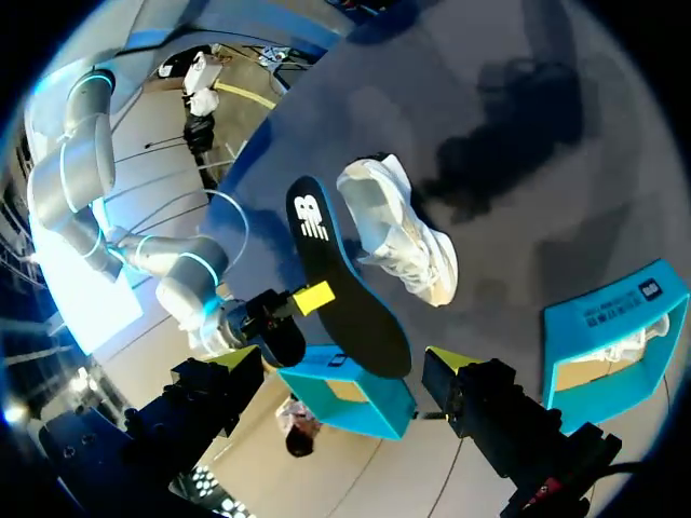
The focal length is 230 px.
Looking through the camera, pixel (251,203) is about 0.62 m away.
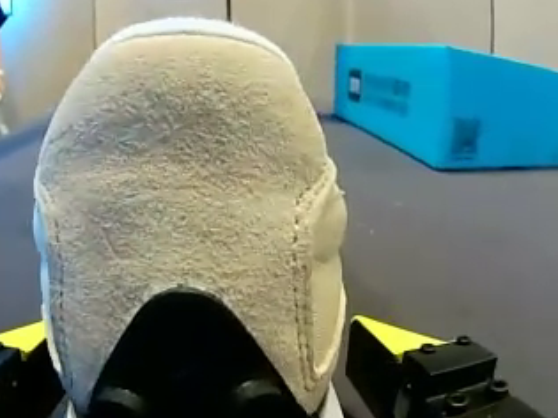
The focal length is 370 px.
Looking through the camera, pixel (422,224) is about 0.28 m away.
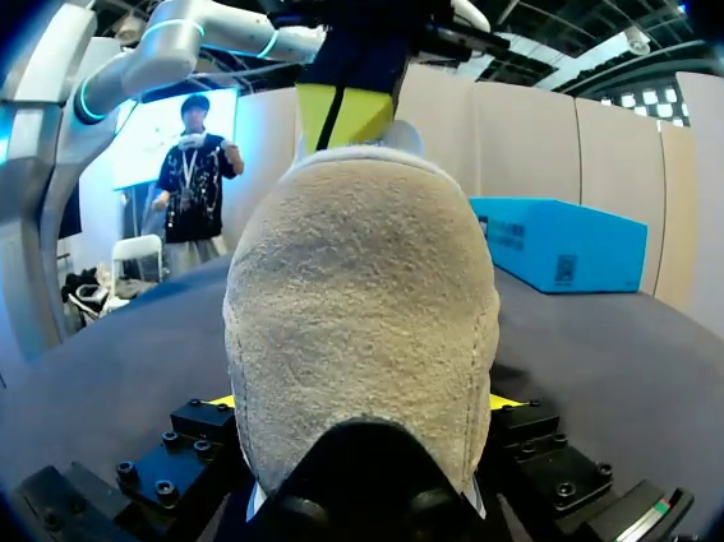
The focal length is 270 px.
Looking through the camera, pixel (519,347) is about 0.20 m away.
